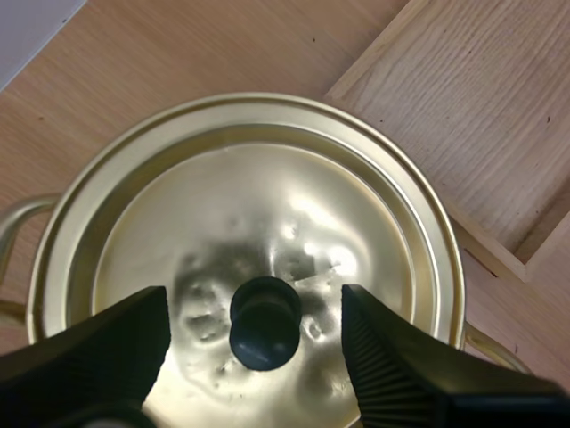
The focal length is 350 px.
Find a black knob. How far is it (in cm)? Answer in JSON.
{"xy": [264, 321], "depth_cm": 11.3}
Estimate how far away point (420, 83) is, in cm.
21.3
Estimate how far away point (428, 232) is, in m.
0.143
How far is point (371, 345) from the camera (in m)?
0.090
